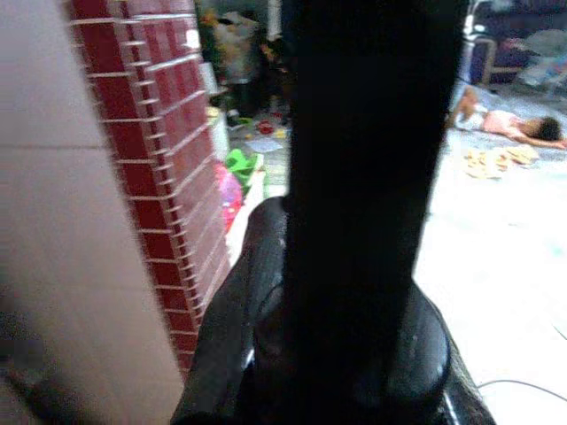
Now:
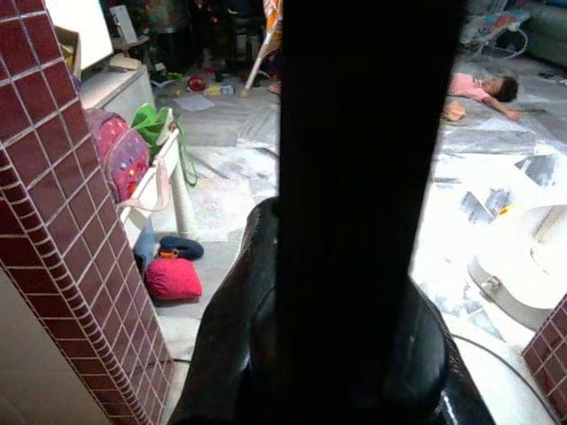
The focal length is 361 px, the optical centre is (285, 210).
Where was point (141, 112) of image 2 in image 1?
[231, 157]
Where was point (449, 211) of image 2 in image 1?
[525, 256]
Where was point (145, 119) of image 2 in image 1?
[236, 163]
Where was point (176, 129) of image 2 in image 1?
[262, 172]
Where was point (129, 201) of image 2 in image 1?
[228, 235]
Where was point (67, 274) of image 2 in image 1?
[198, 296]
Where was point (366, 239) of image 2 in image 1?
on the gripper
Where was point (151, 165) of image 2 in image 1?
[242, 203]
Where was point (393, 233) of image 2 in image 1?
on the gripper
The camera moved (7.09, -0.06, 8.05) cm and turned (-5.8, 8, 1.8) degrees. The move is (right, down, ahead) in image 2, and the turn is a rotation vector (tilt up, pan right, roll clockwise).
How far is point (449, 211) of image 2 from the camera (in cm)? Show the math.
Match in image 1: (525, 256)
Lens distortion: small
With the camera's turn undone = (525, 256) rotated by (5.8, -8, -1.8) degrees = (457, 211)
Parallax in x = 457 - 449 = 8 px, too small to triangulate
Estimated depth ~ 134.8 cm
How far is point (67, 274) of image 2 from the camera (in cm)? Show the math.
Match in image 1: (198, 296)
Lens distortion: small
With the camera's turn undone = (198, 296) rotated by (5.8, -8, -1.8) degrees = (147, 265)
Parallax in x = 147 - 67 = 80 px
Pixels from centre = 147 - 285 = -138 px
Depth = (focal length * move right - pixels from centre * move ahead) / parallax = (361 * 7.09 - (-138) * 8.05) / 80 = (2559.49 - (-1110.9)) / 80 = 3670.39 / 80 = 45.9 cm
